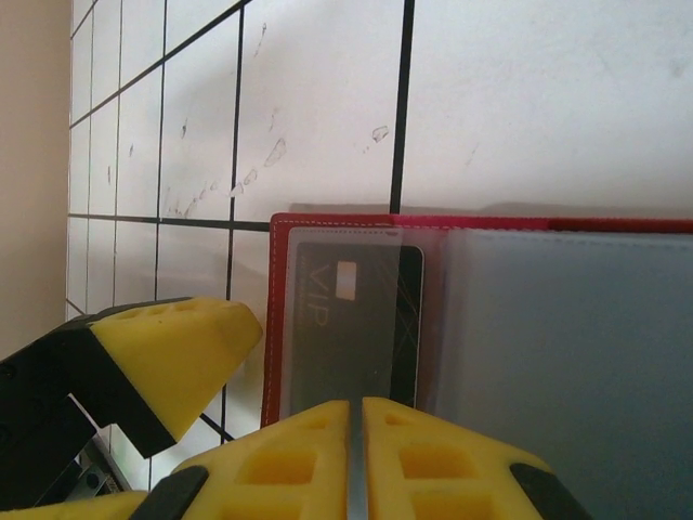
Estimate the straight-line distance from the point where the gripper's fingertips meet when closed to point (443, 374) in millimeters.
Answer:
28

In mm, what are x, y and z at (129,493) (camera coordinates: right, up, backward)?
(-36, -38, -70)

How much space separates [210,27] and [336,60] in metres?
0.110

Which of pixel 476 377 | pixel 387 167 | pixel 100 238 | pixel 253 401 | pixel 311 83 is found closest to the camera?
pixel 476 377

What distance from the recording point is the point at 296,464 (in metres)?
0.071

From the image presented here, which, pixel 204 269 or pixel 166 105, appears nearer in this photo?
pixel 204 269

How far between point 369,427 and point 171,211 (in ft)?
0.714

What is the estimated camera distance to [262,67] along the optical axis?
179 millimetres

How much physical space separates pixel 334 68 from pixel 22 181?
53.8 centimetres

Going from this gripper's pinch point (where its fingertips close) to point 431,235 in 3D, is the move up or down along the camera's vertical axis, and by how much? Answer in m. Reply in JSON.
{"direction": "up", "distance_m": 0.042}

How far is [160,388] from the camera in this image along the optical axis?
0.166 metres

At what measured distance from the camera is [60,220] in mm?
538

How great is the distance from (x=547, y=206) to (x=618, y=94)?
24 mm

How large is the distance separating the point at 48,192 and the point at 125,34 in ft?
0.976

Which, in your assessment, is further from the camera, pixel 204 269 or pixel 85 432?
pixel 204 269

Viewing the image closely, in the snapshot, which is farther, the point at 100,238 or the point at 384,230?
the point at 100,238

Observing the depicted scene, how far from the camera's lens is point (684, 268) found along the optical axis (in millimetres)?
73

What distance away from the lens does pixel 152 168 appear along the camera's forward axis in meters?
0.281

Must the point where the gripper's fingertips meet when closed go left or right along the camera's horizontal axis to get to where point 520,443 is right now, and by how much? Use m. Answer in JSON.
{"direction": "right", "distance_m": 0.036}

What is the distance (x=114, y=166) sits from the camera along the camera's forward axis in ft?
1.142

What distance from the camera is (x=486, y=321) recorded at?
100 millimetres

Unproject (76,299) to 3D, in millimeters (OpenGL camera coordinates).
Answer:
(-295, -38, -463)

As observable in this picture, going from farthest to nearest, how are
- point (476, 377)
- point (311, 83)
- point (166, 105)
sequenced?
point (166, 105), point (311, 83), point (476, 377)

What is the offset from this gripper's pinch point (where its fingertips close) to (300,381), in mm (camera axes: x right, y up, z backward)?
(-18, -6, -53)

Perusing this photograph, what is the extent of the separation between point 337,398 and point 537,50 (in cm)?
10.7

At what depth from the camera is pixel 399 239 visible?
115 millimetres

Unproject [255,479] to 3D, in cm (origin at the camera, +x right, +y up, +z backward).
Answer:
(-1.5, -3.5, -6.9)
